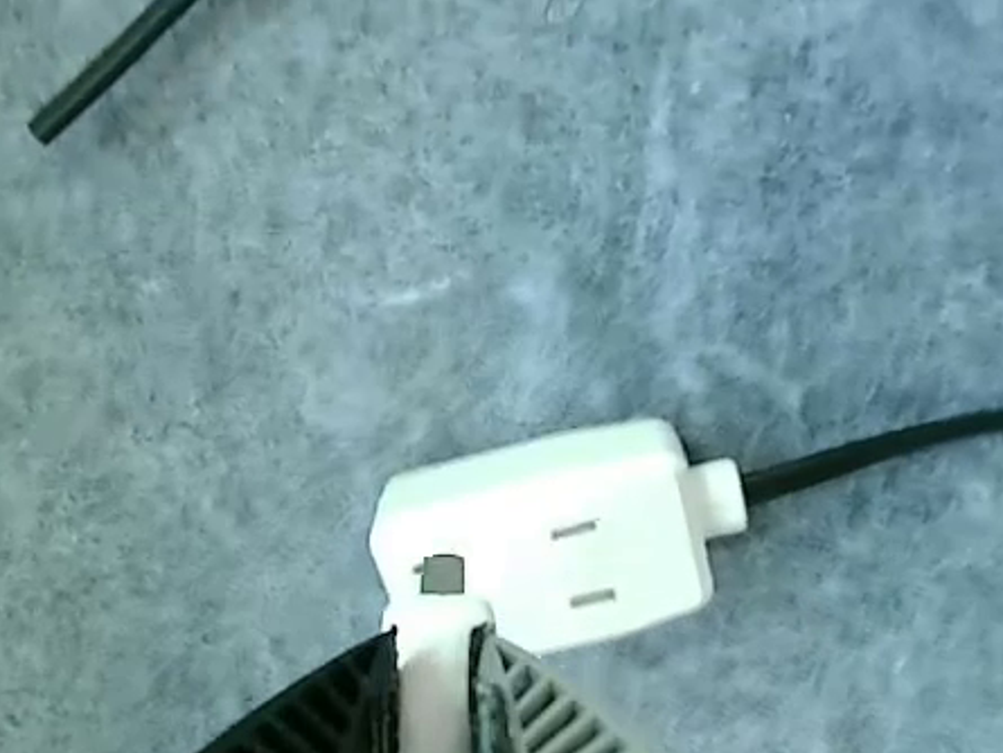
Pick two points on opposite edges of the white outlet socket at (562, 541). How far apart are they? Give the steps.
Actual size ≈ 5.7 cm
Opposite edges: (385, 586), (741, 497)
Apparent size = √((741 - 385)² + (586 - 497)²) = 367 px
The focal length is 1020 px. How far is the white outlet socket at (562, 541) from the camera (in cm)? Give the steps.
Depth = focal length · actual size / apparent size = 1020 · 5.7 / 367 = 15.8 cm
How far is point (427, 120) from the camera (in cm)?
15.7
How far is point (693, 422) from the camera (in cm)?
16.5
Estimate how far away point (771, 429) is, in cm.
16.3
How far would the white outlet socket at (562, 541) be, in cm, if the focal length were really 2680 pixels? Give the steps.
Depth = focal length · actual size / apparent size = 2680 · 5.7 / 367 = 41.6 cm
